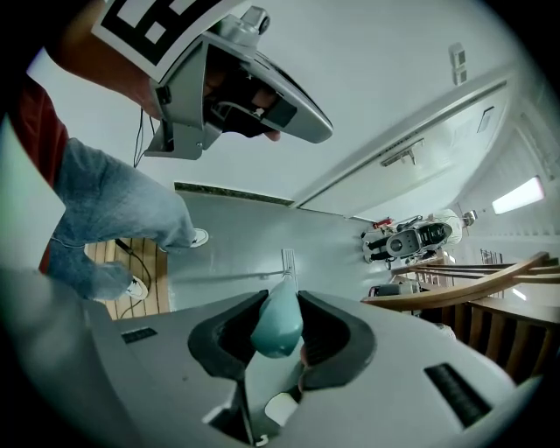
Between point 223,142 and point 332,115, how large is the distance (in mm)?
640

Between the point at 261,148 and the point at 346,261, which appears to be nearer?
the point at 261,148

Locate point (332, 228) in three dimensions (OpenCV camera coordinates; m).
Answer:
(0.714, 0.104, 1.748)

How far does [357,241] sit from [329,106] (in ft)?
6.613

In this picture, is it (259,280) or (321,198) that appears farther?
(321,198)

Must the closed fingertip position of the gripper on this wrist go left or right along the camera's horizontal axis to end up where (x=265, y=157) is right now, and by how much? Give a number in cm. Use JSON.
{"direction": "left", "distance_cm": 9.7}

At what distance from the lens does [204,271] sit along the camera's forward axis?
2.664 ft

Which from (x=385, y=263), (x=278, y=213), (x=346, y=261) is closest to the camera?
(x=278, y=213)

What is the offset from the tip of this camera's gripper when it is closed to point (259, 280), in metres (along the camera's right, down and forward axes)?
(-0.166, 0.421, 0.892)

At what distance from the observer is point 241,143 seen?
2.278 ft

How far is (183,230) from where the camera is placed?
0.684 metres

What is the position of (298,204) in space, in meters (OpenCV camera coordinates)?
(0.194, -0.186, 1.425)

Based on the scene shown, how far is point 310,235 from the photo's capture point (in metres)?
1.473

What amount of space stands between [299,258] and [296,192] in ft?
2.160

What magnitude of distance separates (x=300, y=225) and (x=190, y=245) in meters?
1.069

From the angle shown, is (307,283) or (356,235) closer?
(307,283)

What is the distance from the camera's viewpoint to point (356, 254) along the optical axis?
73.45 inches

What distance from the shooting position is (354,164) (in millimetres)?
990

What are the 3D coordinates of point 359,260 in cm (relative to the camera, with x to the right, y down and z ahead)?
(122.1, 61.1, 185.1)

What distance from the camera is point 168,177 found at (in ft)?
2.512

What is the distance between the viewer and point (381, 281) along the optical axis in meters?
2.088

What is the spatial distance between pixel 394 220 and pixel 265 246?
3324mm

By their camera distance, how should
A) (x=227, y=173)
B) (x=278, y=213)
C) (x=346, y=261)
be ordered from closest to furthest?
(x=227, y=173) < (x=278, y=213) < (x=346, y=261)

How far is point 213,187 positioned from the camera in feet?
3.241

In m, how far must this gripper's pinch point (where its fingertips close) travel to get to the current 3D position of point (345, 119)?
0.918

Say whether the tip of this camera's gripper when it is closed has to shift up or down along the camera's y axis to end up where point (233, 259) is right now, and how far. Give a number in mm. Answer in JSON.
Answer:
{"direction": "down", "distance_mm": 238}

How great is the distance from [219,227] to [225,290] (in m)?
0.482
